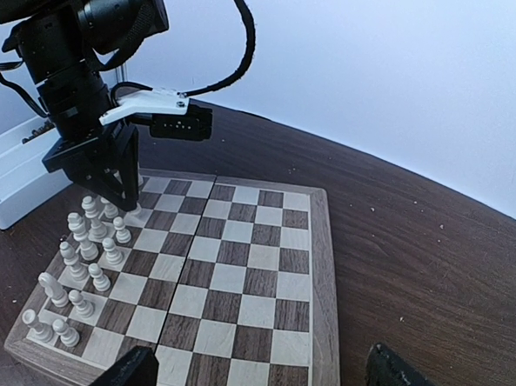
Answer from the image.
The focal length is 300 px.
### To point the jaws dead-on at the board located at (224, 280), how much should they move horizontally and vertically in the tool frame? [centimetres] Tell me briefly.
Shift 3 cm left and 8 cm down.

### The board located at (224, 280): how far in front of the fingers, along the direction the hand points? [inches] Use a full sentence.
The forward distance from the fingertips along the tool axis to the board located at (224, 280) is 6 in.

